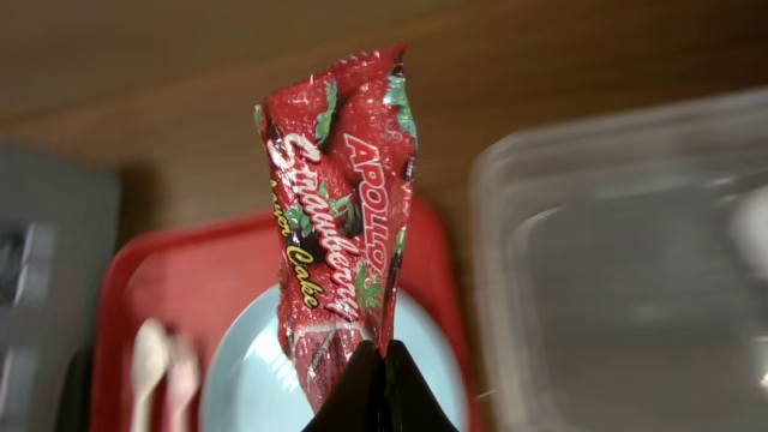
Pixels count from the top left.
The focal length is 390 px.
Prompt: If someone looks at this photo as it is, which side, right or left, should they search for the plate at <255, 400>?
Response: Left

Prompt: For someone behind the camera facing the same way, is the plate at <255, 400> on their right-hand side?
Response: No

